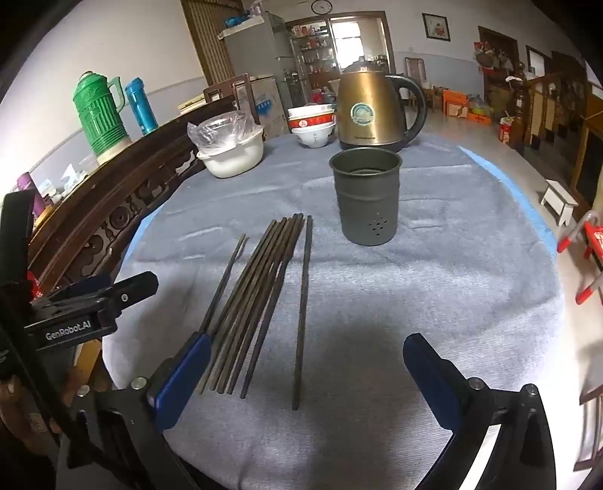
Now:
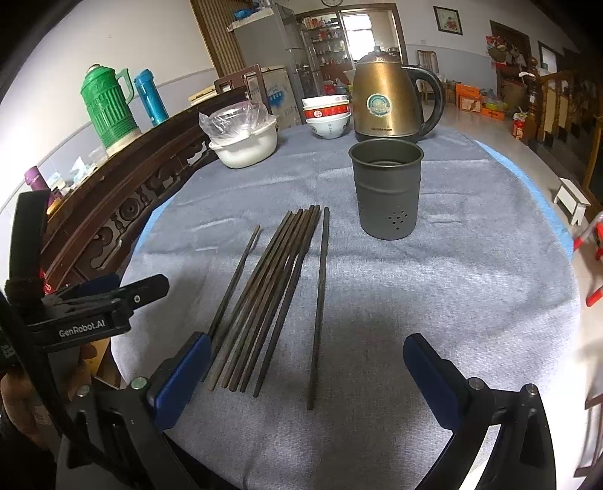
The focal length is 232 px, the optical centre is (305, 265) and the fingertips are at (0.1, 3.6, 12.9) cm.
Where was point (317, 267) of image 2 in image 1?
[300, 273]
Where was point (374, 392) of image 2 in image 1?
[355, 392]
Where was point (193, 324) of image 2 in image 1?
[182, 330]
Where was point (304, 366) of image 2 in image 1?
[288, 368]
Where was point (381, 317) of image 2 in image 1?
[362, 320]
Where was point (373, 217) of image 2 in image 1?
[354, 224]
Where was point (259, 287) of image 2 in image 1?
[244, 293]
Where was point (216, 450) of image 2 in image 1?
[206, 452]
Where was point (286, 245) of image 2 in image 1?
[270, 252]
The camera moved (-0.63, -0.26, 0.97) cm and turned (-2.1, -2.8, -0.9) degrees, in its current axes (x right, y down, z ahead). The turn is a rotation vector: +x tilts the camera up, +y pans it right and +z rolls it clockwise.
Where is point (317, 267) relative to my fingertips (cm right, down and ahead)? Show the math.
In image 1: (300, 273)
Lens distortion: small
Without the rotation = (300, 273) rotated by (2.1, 2.8, 0.9) degrees = (311, 265)
Disparity in x = 311 - 317 = -6 px, too small to triangulate
Estimated depth ≈ 26.4 cm
Right of the camera = (x - centre x) × depth / focal length = (317 - 305) × 26.4 / 232 = 1.4 cm
Down from the camera = (y - centre y) × depth / focal length = (267 - 265) × 26.4 / 232 = 0.2 cm
Offset = (right, down, depth) - fingertips = (1.4, 0.2, 26.4) - (0.1, 3.6, 12.9) = (1.3, -3.4, 13.5) cm
Between the fingers? no
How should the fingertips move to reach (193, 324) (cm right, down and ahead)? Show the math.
In image 1: (182, 330)
Lens distortion: too large to triangulate
Estimated depth ≈ 25.1 cm
Right of the camera ≈ -13.4 cm
Down from the camera ≈ 7.1 cm
Offset = (right, down, depth) - fingertips = (-13.4, 7.1, 25.1) - (0.1, 3.6, 12.9) = (-13.5, 3.5, 12.2) cm
Between the fingers? no
